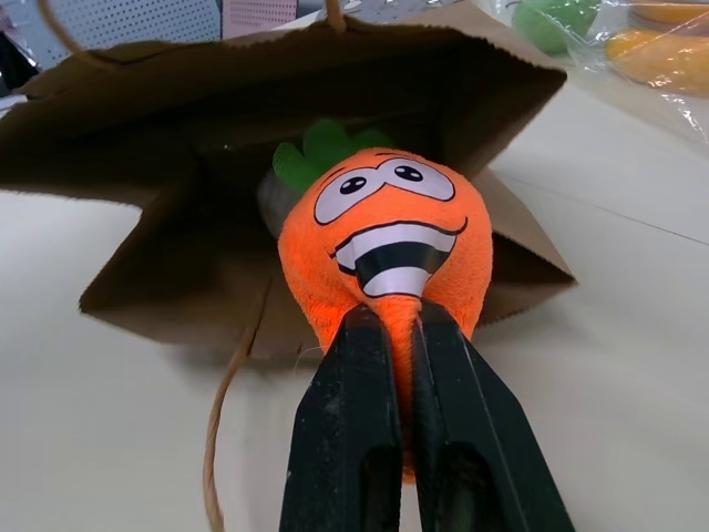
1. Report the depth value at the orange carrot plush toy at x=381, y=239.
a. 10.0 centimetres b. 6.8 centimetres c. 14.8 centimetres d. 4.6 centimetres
a.
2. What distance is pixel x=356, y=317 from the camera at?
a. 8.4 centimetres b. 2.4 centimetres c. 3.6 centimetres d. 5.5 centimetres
a.
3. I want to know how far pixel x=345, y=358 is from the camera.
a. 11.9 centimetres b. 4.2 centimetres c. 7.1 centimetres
c.
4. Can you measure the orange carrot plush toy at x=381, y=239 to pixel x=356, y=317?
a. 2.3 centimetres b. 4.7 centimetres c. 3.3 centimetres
a.
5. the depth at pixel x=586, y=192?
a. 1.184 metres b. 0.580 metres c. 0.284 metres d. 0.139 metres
c.
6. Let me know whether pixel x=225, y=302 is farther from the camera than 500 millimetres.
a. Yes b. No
b.
